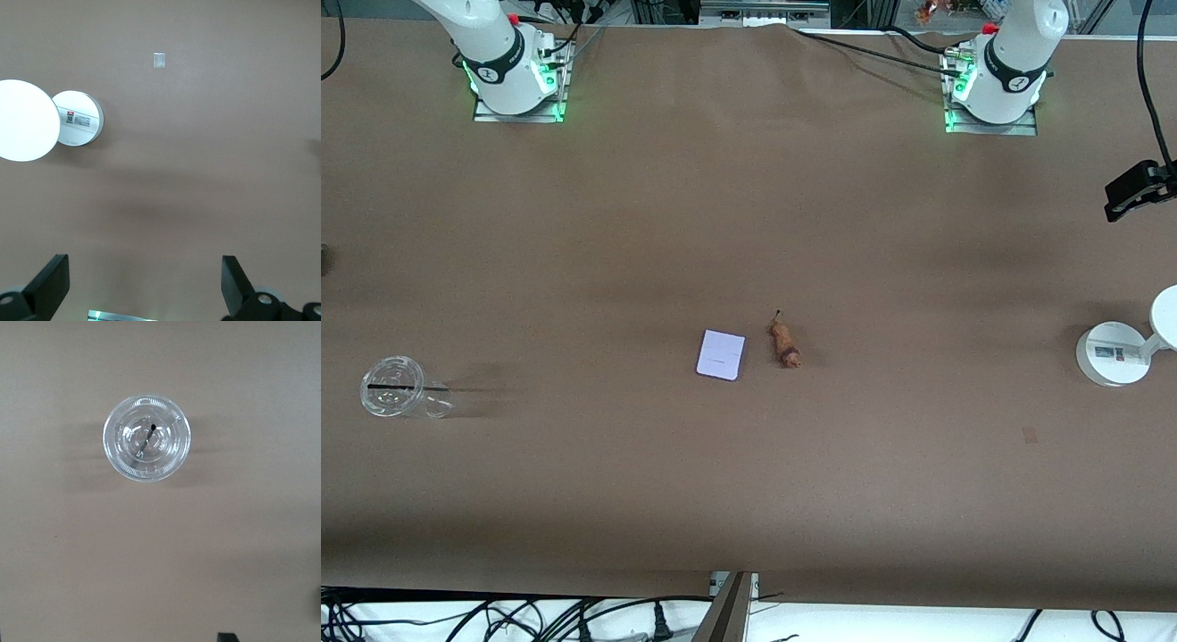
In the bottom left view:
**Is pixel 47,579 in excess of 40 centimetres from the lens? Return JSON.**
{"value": true}

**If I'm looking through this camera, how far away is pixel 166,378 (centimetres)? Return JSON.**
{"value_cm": 55.6}

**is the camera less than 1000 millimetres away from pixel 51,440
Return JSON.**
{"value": true}

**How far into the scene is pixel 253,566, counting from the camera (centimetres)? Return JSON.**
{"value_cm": 59.0}

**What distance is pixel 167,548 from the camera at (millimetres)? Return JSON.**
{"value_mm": 580}

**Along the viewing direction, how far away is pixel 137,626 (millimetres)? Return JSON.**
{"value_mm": 590}

